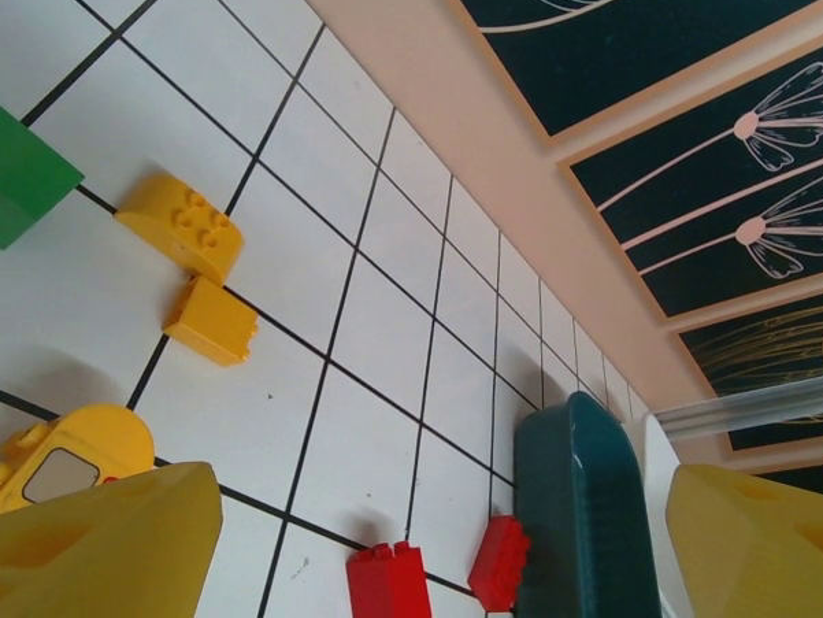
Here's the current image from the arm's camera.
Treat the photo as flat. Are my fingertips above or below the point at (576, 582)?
Above
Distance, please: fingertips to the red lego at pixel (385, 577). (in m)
0.236 m
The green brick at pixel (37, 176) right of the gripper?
Nope
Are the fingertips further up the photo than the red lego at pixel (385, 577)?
Yep
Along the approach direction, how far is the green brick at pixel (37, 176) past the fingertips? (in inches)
5.5 in
